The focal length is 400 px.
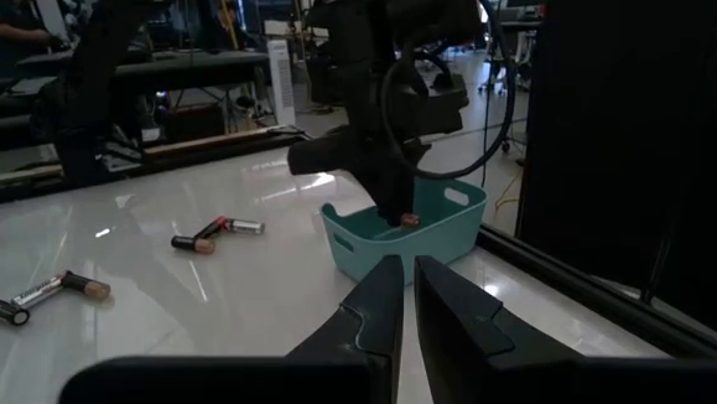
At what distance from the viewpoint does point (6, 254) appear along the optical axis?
0.45 metres

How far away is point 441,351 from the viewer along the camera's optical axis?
2.93 inches

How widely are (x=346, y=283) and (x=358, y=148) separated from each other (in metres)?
0.12

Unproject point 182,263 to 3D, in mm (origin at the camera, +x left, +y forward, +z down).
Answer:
(183, 418, 64)

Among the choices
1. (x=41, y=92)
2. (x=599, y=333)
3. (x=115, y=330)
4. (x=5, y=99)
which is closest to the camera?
(x=599, y=333)

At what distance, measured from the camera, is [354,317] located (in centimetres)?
6.9

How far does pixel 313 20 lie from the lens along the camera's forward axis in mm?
352

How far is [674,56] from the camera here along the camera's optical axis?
115.1 centimetres

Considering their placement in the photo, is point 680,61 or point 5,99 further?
point 680,61

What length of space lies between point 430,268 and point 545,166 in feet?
5.31

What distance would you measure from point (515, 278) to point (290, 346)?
0.21 metres

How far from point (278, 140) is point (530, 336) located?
762 mm

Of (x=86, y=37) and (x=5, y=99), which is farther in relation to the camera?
(x=5, y=99)

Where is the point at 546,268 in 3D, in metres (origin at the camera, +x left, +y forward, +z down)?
(-0.169, 0.354, 0.059)

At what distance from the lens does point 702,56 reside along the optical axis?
3.641 feet

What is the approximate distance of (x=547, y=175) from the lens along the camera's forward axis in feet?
5.06

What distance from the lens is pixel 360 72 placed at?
1.115 ft

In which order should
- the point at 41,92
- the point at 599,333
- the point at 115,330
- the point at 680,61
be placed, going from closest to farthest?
the point at 599,333 → the point at 115,330 → the point at 41,92 → the point at 680,61

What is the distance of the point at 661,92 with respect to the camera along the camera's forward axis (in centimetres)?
119.5

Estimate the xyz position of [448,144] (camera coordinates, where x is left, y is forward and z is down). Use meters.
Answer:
(-0.799, 3.529, -0.508)

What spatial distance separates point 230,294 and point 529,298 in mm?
263

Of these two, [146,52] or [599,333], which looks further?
[146,52]

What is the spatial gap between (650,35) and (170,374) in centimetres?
153.6
